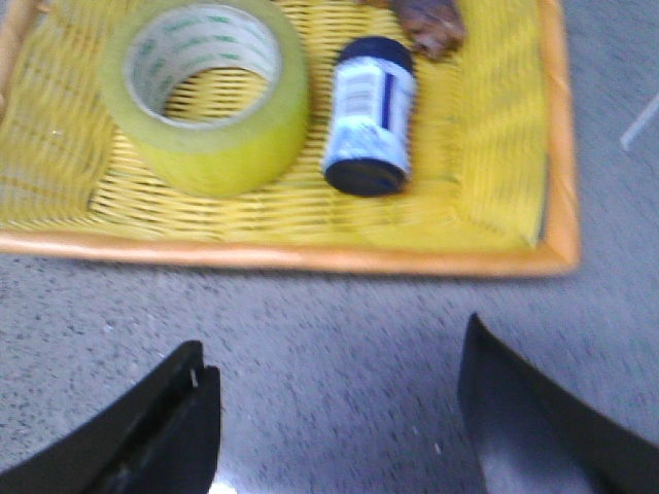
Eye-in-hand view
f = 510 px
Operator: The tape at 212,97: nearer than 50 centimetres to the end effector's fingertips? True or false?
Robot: True
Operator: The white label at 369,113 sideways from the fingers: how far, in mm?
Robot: 18 millimetres to the right
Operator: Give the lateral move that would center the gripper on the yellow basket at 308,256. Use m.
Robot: 0.012 metres to the left
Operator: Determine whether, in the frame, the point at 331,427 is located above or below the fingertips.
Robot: Below
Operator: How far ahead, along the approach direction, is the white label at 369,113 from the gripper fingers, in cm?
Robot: 17.3 centimetres
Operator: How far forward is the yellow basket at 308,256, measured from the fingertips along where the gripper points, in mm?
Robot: 107 millimetres
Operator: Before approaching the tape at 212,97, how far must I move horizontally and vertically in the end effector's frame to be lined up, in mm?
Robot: 78 millimetres to the left, 39 millimetres up
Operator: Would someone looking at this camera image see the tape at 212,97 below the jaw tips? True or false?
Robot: False
